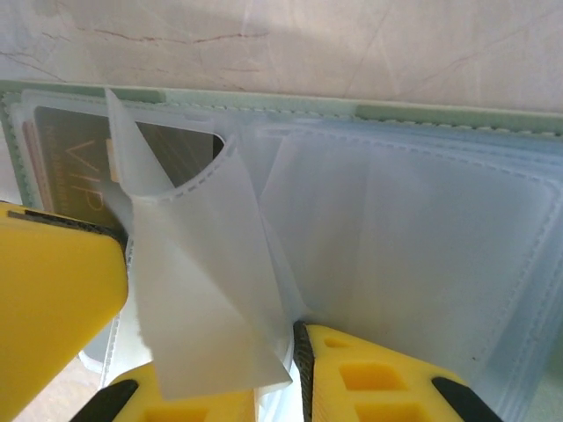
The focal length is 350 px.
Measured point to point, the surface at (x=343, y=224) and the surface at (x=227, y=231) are 2.5 centimeters apart.
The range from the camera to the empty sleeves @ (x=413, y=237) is 7.1 centimeters.
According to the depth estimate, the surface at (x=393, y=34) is 6.1 centimeters from the camera.
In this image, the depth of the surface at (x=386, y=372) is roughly 6.8 centimeters.
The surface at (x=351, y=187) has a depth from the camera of 7.1 centimeters.
